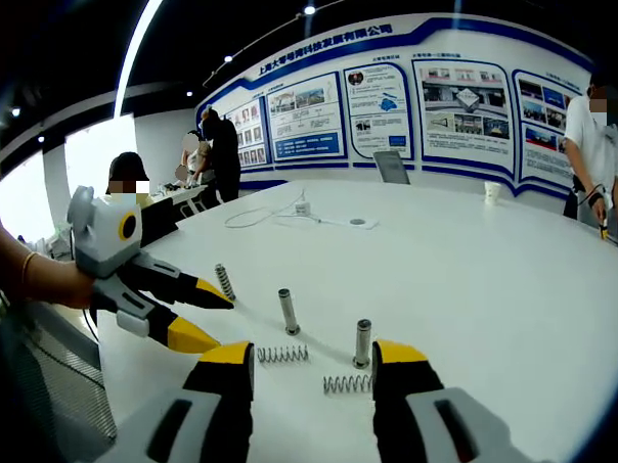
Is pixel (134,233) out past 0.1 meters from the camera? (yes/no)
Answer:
yes
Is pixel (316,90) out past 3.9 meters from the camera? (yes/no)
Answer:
no
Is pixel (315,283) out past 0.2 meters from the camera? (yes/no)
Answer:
yes
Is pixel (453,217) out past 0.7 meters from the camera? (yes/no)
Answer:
no
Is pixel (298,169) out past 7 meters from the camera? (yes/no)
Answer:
no
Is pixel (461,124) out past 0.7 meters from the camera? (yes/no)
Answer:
yes
